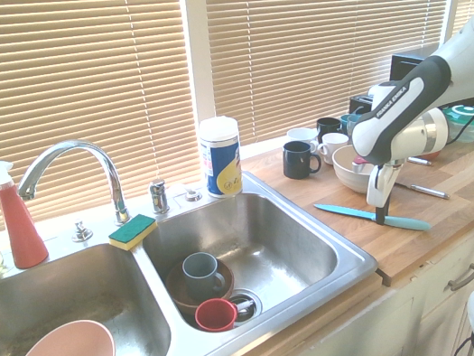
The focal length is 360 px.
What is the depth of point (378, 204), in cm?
76.3
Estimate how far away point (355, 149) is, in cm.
68.9
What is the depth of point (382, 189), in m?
0.75
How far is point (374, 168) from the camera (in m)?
0.78
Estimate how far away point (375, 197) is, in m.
0.76
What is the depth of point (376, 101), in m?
0.75
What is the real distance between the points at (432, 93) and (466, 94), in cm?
4.4
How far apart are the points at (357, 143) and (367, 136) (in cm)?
2.7
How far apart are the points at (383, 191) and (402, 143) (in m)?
0.15
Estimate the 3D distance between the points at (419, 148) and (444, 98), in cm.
15.9
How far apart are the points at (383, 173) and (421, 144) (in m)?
0.12
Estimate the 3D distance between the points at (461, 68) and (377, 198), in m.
0.35
